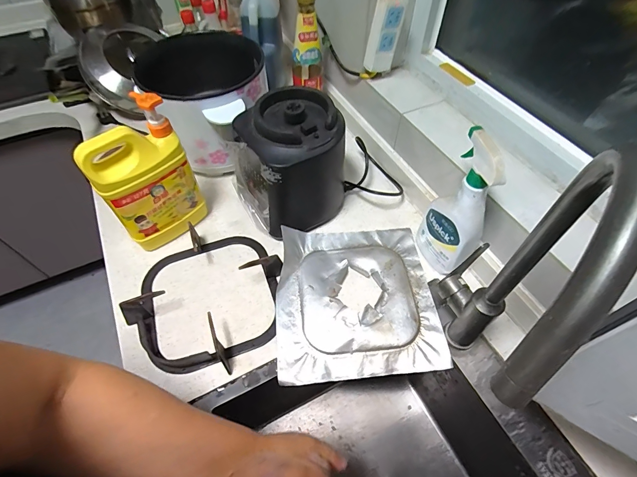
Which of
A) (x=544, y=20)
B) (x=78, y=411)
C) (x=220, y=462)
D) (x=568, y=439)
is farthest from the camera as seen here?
(x=544, y=20)

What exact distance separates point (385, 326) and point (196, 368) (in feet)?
0.977

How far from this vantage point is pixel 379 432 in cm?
68.0

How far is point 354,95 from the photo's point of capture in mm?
804

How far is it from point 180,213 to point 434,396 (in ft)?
1.946

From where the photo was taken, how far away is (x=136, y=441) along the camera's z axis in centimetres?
30.1

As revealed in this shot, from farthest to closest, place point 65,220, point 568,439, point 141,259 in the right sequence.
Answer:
point 65,220
point 141,259
point 568,439

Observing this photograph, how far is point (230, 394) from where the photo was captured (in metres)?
0.503

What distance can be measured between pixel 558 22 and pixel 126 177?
984 mm

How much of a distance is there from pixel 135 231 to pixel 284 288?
27.3 cm

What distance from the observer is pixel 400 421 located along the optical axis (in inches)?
26.74

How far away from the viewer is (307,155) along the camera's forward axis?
0.520 metres

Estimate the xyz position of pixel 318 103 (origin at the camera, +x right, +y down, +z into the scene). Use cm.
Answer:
(0.0, -24.1, 61.5)

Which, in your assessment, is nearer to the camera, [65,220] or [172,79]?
[172,79]

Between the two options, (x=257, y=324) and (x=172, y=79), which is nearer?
(x=257, y=324)

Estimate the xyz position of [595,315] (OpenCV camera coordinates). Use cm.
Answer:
(14.3, 4.0, 17.7)

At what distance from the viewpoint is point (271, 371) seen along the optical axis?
1.697 ft

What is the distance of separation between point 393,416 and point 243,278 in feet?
1.333

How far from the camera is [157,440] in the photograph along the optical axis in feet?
1.019

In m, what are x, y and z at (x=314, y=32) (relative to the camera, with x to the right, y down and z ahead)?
(-0.008, -0.442, 0.740)

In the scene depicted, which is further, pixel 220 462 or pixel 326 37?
pixel 326 37

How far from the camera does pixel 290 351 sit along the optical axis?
53.5 cm

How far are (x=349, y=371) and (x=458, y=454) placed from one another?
0.306 m
